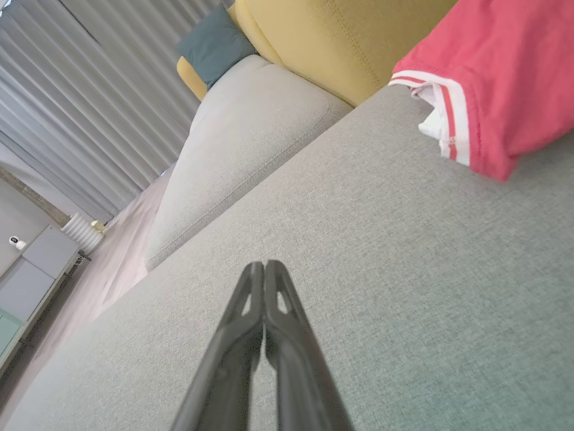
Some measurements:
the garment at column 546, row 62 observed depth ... 0.19 meters
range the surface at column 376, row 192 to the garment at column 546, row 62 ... 0.12 meters
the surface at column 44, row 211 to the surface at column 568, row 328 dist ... 4.12 meters
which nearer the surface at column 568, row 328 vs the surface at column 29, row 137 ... the surface at column 568, row 328
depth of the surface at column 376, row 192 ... 0.26 meters
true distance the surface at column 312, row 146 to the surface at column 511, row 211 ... 0.28 meters
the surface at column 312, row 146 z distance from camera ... 0.44 meters
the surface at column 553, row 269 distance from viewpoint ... 0.16 meters
